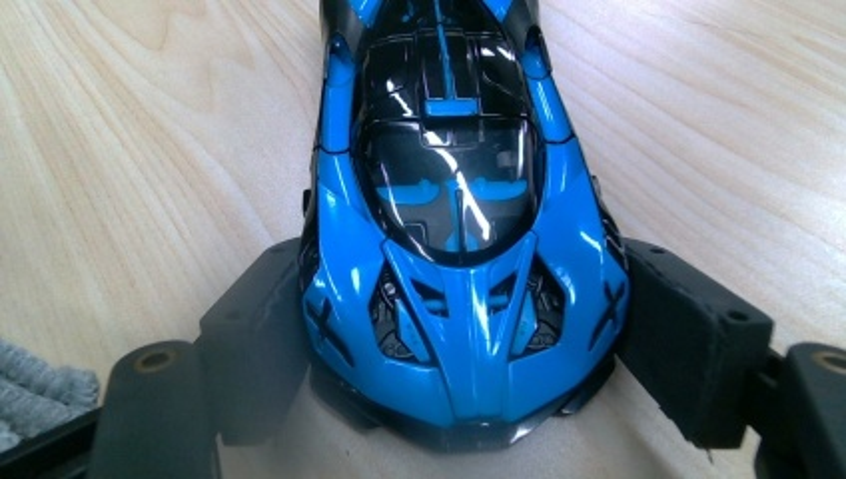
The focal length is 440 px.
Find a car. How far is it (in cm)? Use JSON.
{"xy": [465, 288], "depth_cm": 7.4}
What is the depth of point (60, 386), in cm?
8.4
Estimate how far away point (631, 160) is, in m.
0.129
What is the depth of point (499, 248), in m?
0.077
